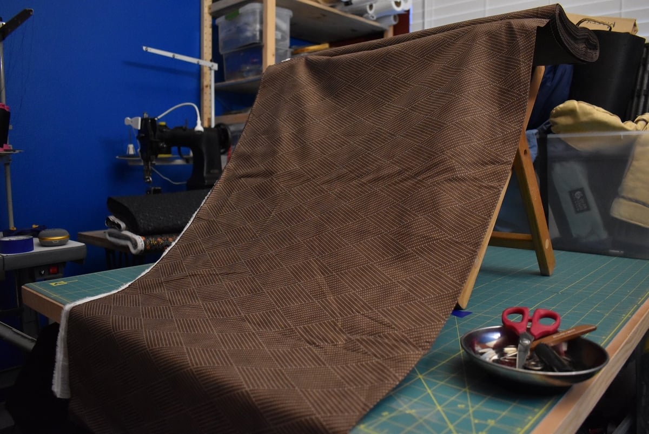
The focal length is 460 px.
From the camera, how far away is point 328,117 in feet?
2.98

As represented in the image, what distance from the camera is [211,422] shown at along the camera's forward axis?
454mm

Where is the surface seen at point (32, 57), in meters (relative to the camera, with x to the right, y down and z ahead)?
(-0.95, -0.52, 1.49)

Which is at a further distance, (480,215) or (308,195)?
(308,195)

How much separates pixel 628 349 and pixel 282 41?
1743mm

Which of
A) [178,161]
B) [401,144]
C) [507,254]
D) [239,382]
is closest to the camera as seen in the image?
[239,382]

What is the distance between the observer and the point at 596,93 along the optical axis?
1.37m

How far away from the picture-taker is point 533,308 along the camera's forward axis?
74 cm

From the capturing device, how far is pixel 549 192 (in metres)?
1.22

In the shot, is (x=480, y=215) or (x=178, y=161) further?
(x=178, y=161)

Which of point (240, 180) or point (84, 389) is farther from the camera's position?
point (240, 180)

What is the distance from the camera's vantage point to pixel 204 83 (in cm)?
196

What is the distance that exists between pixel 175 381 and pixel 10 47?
1441 millimetres

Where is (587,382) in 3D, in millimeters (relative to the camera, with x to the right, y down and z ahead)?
(276, 174, 483)

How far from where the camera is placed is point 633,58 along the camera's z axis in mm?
1361

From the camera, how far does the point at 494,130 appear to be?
0.71 m

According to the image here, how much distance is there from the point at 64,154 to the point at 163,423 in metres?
1.37

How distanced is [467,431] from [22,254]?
3.51ft

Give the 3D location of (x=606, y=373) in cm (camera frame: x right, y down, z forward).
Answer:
(32, 18, 52)

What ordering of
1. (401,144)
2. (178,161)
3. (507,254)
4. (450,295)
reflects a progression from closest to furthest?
(450,295)
(401,144)
(507,254)
(178,161)

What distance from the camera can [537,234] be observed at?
95cm

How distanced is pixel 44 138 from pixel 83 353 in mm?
1169

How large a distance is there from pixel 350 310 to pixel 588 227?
888 millimetres
